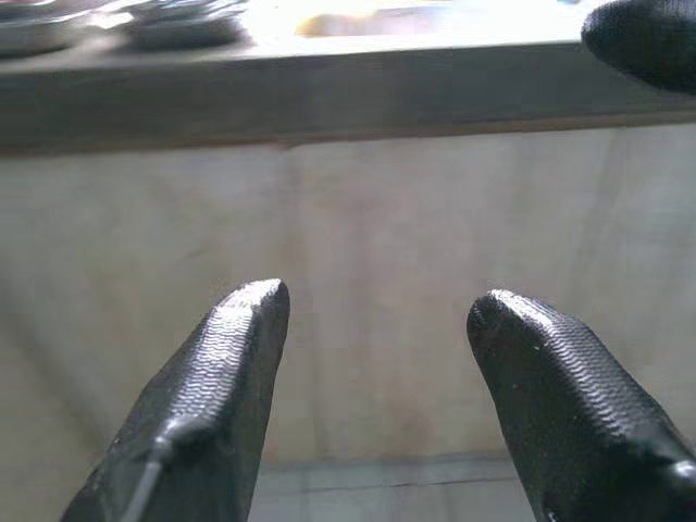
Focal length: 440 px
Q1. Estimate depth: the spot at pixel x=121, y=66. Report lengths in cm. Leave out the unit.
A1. 42.2

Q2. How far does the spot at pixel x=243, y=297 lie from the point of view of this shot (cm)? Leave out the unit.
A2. 8.5

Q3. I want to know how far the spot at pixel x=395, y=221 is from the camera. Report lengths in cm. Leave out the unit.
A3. 54.5

